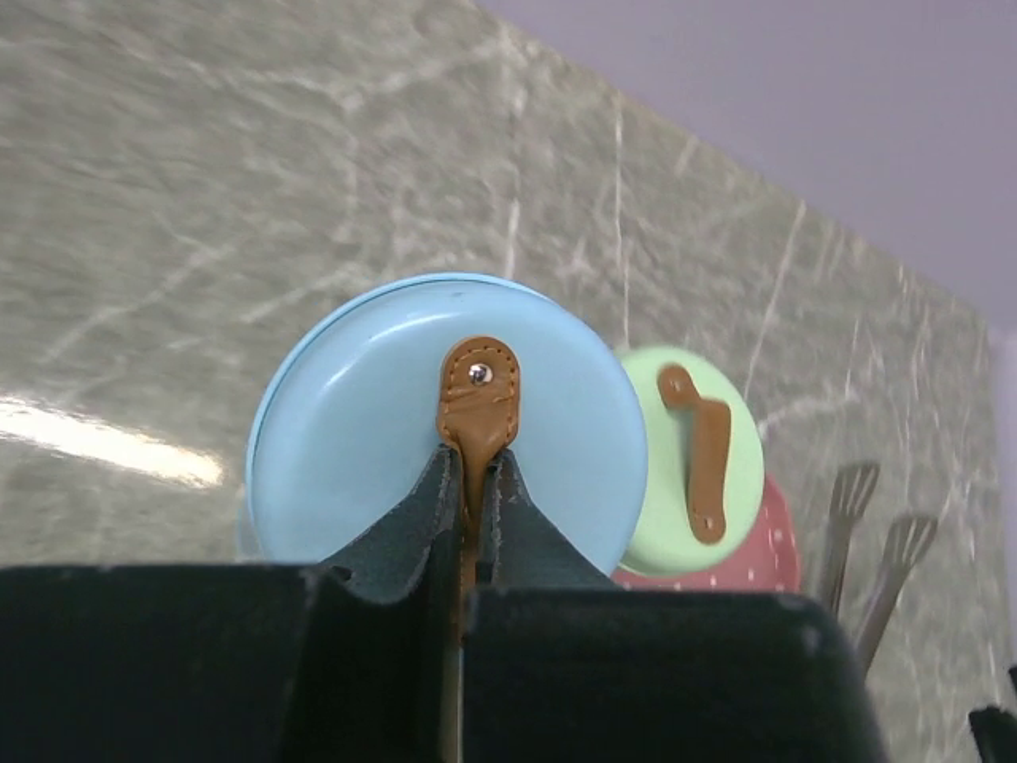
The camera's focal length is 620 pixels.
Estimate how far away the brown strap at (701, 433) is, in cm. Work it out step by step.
Physical span ≈ 7.5 cm
Edge pixels: (687, 370), (724, 531)
Span in pixels = √((724 - 687)² + (531 - 370)²) = 165 px
Depth = focal length × physical span / span in pixels = 620 × 7.5 / 165 = 28.2 cm
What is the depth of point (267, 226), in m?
0.40
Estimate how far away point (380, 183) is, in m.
0.44
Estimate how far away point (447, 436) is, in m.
0.14
